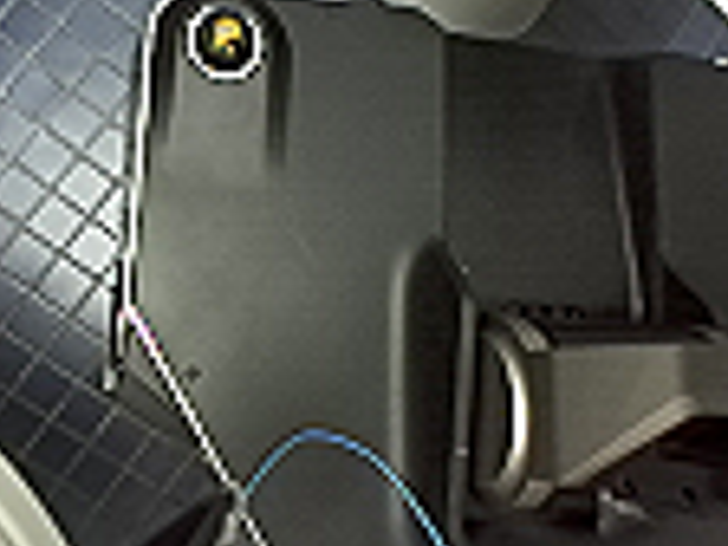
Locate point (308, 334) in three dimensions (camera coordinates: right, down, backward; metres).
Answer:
(-0.040, 0.044, -0.409)

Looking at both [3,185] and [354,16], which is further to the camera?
[3,185]

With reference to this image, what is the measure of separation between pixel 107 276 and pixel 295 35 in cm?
38.0

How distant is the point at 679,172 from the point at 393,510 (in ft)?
1.209

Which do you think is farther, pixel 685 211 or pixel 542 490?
pixel 685 211

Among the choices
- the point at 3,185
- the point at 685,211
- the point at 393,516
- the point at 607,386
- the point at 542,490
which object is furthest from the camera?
the point at 3,185

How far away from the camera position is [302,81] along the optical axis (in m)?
0.435

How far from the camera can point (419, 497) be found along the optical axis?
0.408 m

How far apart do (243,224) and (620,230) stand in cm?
33.0

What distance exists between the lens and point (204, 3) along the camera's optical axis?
415 millimetres

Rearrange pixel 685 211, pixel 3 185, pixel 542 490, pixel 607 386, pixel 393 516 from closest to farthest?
pixel 607 386, pixel 542 490, pixel 393 516, pixel 685 211, pixel 3 185

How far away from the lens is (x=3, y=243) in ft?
2.059

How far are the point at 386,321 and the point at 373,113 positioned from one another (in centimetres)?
15.9

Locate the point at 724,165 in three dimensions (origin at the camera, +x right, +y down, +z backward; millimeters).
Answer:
(309, -92, -533)

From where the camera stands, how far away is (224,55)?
409 mm

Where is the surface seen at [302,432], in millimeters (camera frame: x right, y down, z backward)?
(-43, 110, -398)

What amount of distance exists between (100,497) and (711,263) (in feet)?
2.211

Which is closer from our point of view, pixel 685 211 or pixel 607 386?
pixel 607 386

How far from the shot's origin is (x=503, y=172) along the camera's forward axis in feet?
1.683

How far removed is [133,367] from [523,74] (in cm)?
42.2

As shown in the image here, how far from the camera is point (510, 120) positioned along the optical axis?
530mm

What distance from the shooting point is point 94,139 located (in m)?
0.660

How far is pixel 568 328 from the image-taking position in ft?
1.323
